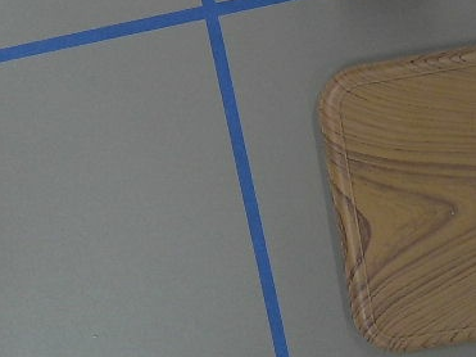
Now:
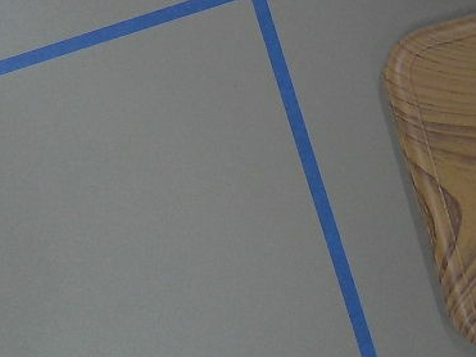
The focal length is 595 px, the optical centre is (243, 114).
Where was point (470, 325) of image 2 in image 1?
[367, 328]
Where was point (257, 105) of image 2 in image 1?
[202, 120]
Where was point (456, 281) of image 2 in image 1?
[360, 290]
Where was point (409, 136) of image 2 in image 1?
[334, 162]
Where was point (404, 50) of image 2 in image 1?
[337, 85]
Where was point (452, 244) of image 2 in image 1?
[360, 258]
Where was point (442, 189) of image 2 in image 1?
[356, 211]
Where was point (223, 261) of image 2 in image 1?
[161, 254]
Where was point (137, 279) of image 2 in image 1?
[84, 263]
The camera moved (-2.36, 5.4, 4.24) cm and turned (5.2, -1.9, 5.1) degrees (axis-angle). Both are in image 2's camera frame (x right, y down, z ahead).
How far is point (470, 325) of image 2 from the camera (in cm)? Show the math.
Match in image 1: (367, 328)
Lens distortion: small
With the camera's turn undone = (367, 328) rotated by (-5.2, 1.9, -5.1) degrees = (415, 380)
Parallax in x = 415 - 470 = -55 px
Pixels from centre = 415 - 243 = 172 px
Depth = (focal length * move right - pixels from centre * move ahead) / parallax = (595 * (-2.36) - 172 * 4.24) / (-55) = (-1404.2 - 729.28) / (-55) = -2133.48 / (-55) = 38.8 cm
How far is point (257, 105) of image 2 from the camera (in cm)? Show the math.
Match in image 1: (202, 120)
Lens distortion: small
With the camera's turn undone = (202, 120) rotated by (-5.2, 1.9, -5.1) degrees = (225, 177)
Parallax in y = 177 - 105 = 72 px
Pixels from centre = 177 - 114 = 63 px
Depth = (focal length * move down - pixels from centre * move ahead) / parallax = (595 * 5.4 - 63 * 4.24) / 72 = (3213 - 267.12) / 72 = 2945.88 / 72 = 40.9 cm
